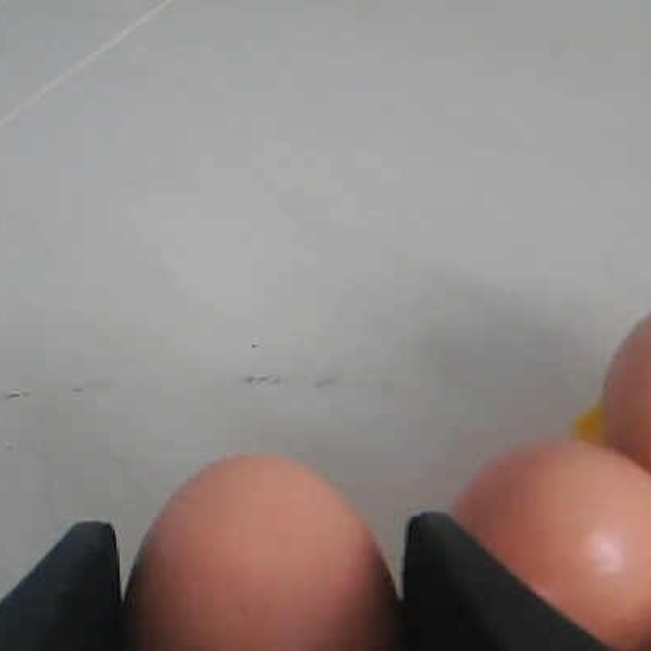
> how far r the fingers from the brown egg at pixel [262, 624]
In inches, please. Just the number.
0.7
